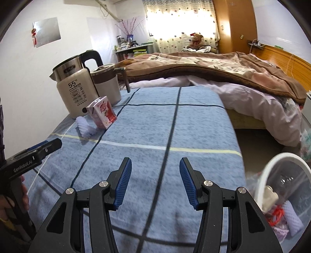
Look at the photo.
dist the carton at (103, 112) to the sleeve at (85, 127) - 5.8 centimeters
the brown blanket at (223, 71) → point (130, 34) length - 254.0 centimeters
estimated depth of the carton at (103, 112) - 26.9 centimeters
